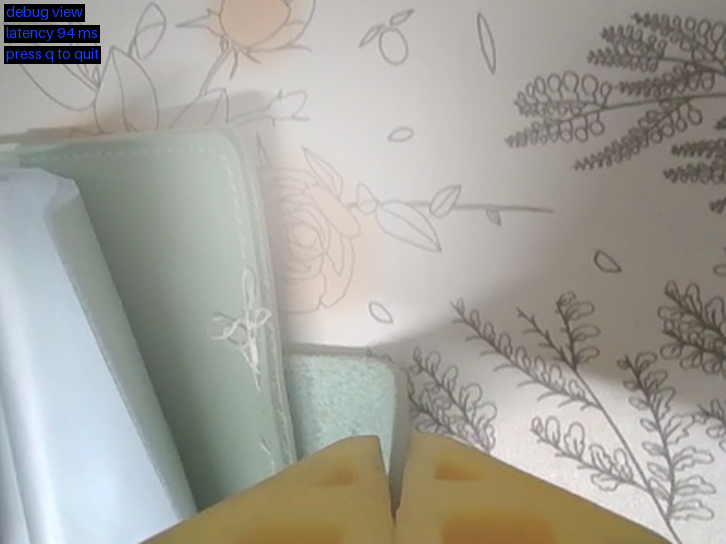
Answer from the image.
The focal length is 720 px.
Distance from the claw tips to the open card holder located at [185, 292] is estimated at 2.1 inches.
